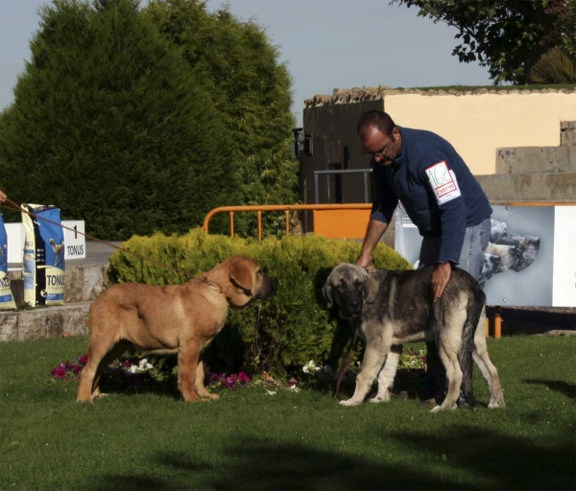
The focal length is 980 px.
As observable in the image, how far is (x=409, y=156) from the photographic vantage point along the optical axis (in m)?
7.14

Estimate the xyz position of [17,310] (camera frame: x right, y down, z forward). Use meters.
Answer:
(-3.64, 0.87, 13.16)

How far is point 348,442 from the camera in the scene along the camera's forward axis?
633cm

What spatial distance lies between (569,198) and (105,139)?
10401 millimetres

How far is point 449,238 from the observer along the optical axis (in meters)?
6.96

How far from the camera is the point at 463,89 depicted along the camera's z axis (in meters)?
22.5

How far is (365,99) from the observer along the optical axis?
23.7 metres

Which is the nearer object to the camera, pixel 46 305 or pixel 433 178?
pixel 433 178

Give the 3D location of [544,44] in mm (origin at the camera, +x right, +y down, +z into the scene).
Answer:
(7401, -5796, 28156)

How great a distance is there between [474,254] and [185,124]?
1608cm

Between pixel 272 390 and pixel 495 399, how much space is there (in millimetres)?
2124

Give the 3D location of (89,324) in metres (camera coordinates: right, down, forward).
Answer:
(-1.65, 0.66, 8.12)

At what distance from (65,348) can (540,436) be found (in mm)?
6905

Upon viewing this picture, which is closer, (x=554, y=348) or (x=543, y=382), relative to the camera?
(x=543, y=382)

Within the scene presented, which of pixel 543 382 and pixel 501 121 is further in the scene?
pixel 501 121

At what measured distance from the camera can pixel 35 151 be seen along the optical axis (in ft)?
68.9

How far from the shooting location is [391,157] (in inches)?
283

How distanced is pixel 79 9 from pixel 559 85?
36.1 ft

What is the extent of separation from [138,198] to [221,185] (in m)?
2.50

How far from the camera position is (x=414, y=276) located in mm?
7348

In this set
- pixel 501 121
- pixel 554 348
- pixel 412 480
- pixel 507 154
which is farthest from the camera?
pixel 501 121

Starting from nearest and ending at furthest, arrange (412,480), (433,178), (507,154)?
(412,480)
(433,178)
(507,154)

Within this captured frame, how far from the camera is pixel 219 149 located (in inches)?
930
